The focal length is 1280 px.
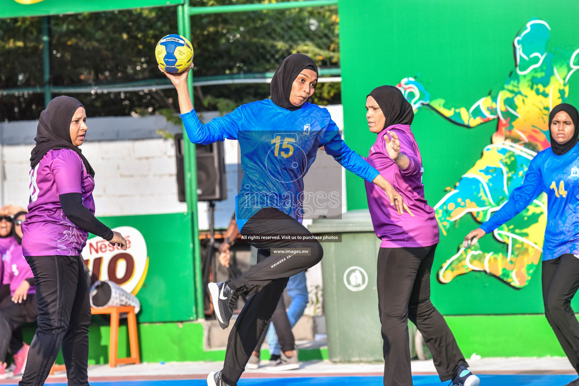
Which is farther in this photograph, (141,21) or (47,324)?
(141,21)

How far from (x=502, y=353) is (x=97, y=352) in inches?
160

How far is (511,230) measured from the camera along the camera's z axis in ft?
40.7

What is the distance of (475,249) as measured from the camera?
40.8 ft

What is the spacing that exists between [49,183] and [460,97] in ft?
19.4

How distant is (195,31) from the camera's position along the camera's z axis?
849 inches

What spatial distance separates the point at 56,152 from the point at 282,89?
1368mm

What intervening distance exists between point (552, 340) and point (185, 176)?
4.03 metres

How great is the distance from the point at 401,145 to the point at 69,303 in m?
2.15

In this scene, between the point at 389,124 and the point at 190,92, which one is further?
the point at 190,92

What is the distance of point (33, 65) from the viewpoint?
2061 centimetres

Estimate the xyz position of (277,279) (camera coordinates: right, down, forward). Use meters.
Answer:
(-0.07, 0.49, 7.30)

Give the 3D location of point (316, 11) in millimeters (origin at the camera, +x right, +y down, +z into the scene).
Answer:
(421, -2793, 19781)

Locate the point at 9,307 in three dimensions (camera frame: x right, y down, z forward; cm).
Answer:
(-271, 111, 1242)

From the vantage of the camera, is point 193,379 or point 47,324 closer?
point 47,324

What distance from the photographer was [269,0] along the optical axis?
22672mm

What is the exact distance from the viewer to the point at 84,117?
7.83 meters

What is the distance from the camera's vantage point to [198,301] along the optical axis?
1302 cm

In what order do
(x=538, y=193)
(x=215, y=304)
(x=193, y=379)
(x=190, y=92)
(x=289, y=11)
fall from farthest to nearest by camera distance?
(x=289, y=11) → (x=190, y=92) → (x=193, y=379) → (x=538, y=193) → (x=215, y=304)

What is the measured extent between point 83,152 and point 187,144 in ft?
27.8

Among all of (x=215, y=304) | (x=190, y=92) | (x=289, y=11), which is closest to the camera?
(x=215, y=304)

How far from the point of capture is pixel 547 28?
12.2m

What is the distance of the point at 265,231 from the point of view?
7.26 meters
